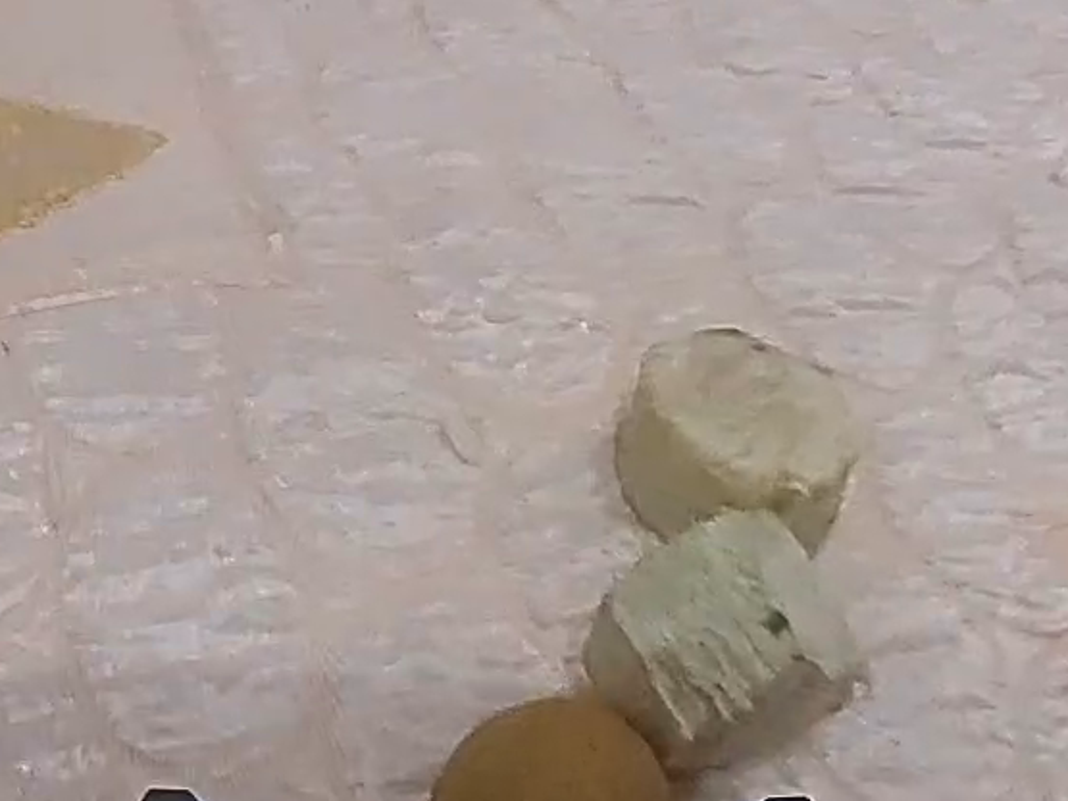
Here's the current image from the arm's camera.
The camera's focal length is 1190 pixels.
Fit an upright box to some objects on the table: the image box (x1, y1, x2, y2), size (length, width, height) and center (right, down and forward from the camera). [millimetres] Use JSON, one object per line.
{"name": "wrapped white radish", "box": [583, 512, 862, 772], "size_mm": [25, 23, 25], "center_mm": [19, 31, 132]}

